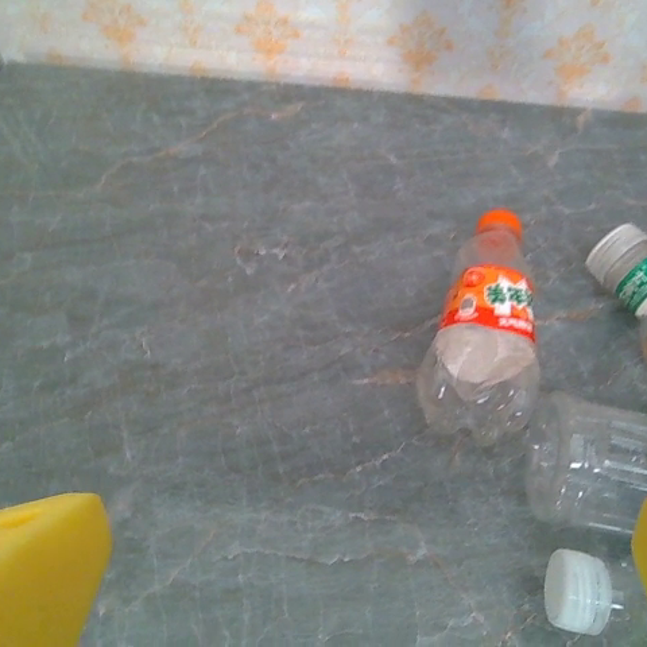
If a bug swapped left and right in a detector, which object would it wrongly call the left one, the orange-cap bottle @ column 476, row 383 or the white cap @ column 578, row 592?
The white cap

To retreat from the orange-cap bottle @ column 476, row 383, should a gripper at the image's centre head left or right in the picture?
Left

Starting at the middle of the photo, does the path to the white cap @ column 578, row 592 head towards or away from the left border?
Away from

